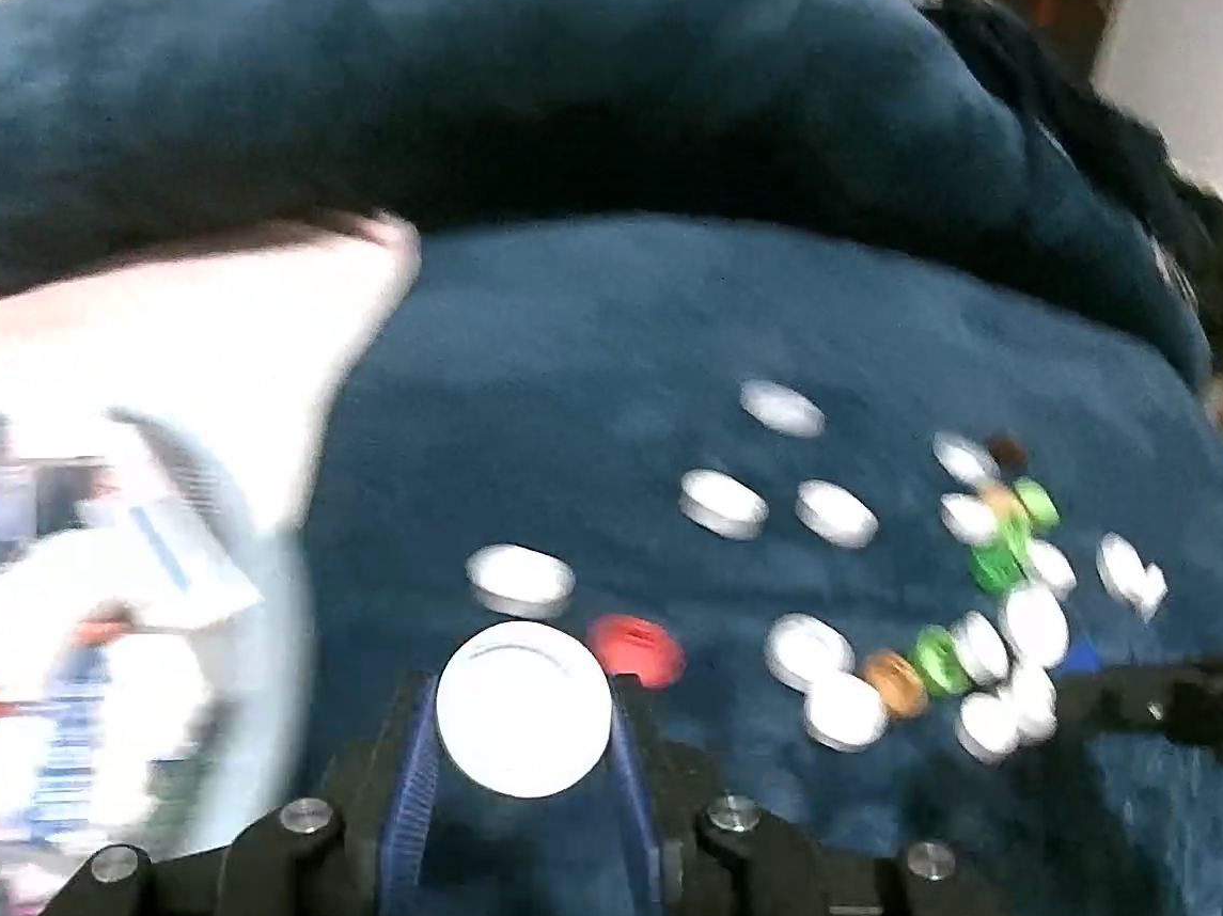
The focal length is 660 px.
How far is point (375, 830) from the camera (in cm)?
7.7
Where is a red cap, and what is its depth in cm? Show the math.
Position in the image: (624, 642)
Opposite edges: (588, 632), (683, 667)
Size in the image = sqrt((683 - 588)^2 + (667 - 632)^2) = 101 px
True size ≈ 4.2 cm
Distance from the camera = focal length * true size / size in the image = 660 * 4.2 / 101 = 27.4 cm
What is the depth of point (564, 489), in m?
0.316
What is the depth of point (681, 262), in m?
0.508
